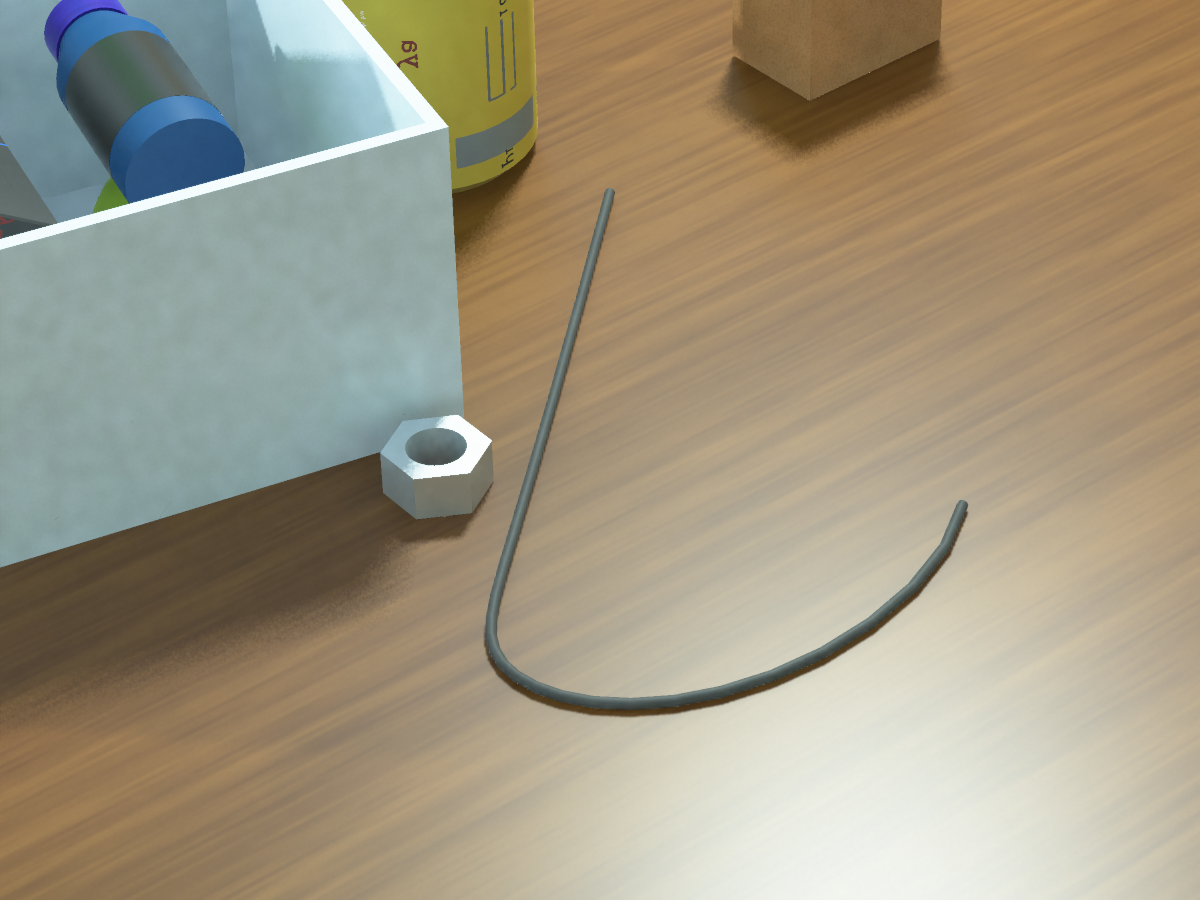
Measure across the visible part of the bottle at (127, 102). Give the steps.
Actual size ≈ 4.2 cm
Edge pixels: (82, 133), (185, 64)
Apparent size = √((185 - 82)² + (133 - 64)²) = 124 px
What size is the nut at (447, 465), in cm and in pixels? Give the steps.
Actual size ≈ 3.6 cm
Edge pixels: (382, 473), (492, 461)
Apparent size = √((492 - 382)² + (473 - 461)²) = 111 px
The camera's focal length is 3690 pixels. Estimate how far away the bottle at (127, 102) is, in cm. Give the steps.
Distance = focal length × actual size / apparent size = 3690 × 4.2 / 124 = 125.0 cm
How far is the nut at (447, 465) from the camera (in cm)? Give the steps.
Distance = focal length × actual size / apparent size = 3690 × 3.6 / 111 = 119.7 cm
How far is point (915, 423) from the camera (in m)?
1.25
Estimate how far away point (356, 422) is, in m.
1.23
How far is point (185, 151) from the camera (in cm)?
122.1
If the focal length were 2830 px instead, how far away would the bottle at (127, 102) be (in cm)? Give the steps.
Distance = focal length × actual size / apparent size = 2830 × 4.2 / 124 = 95.9 cm
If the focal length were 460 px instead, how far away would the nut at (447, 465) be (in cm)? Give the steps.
Distance = focal length × actual size / apparent size = 460 × 3.6 / 111 = 14.9 cm
